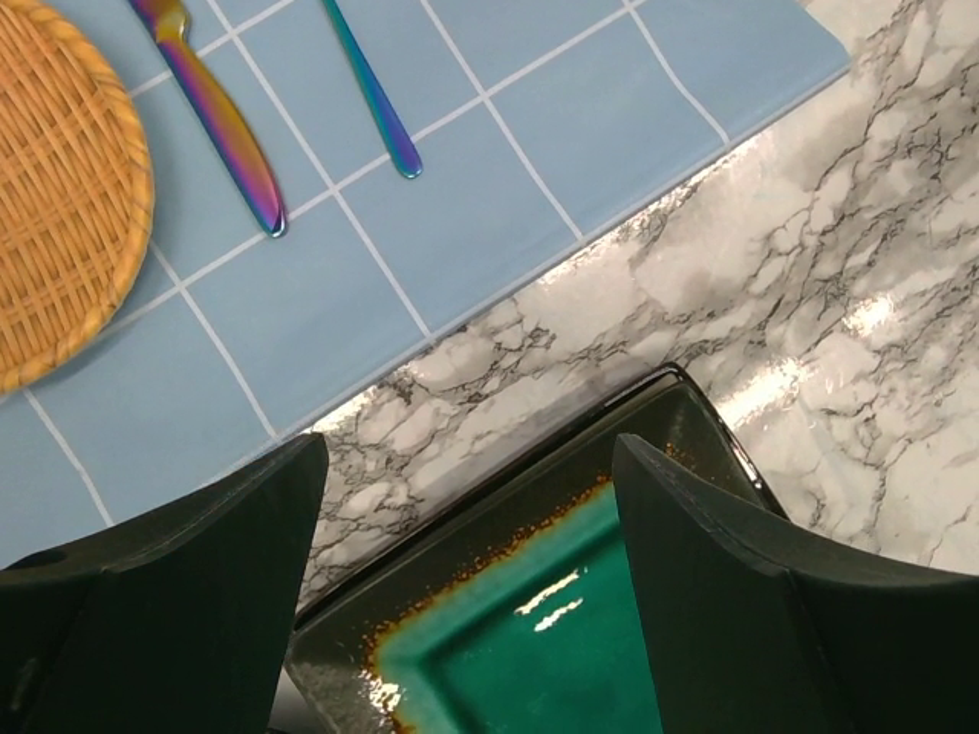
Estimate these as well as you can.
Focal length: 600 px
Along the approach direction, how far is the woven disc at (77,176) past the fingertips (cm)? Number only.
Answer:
14.5
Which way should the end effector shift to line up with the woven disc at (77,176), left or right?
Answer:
left
